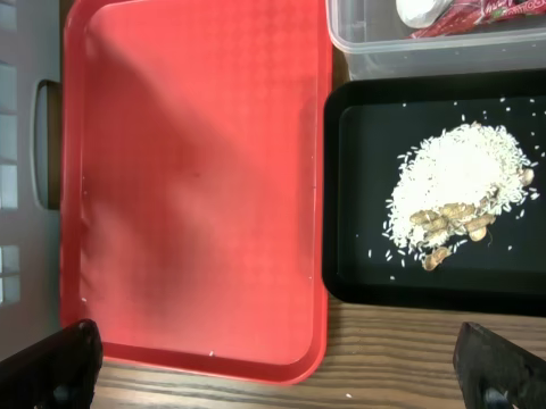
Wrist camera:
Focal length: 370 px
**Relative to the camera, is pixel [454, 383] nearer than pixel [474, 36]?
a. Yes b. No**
b. No

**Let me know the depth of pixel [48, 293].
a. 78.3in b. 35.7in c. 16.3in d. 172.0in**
c. 16.3in

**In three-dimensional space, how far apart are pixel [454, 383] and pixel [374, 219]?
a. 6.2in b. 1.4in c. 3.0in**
a. 6.2in

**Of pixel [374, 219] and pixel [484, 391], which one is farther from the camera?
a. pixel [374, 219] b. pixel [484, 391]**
a. pixel [374, 219]

